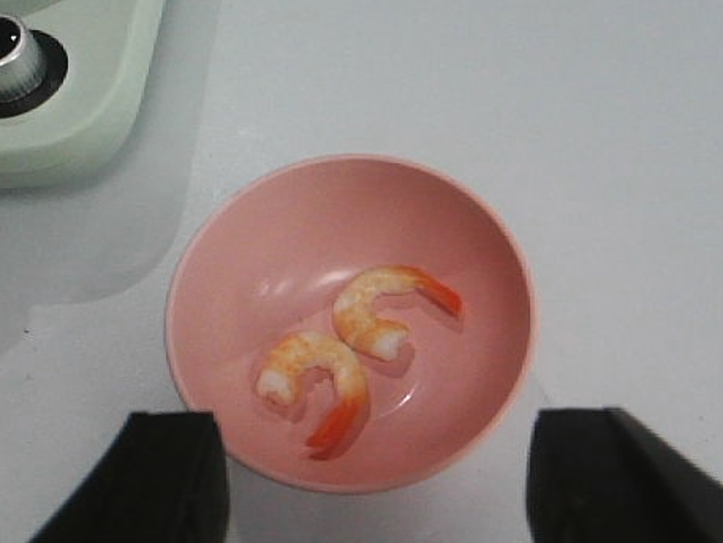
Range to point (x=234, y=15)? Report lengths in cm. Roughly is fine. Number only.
44

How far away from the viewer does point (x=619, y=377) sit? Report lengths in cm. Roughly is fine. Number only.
33

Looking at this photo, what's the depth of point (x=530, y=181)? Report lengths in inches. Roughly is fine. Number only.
15

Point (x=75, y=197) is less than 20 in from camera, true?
yes

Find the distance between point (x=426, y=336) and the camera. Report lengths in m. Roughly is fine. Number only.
0.34

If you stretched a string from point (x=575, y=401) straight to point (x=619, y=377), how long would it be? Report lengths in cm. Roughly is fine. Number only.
2

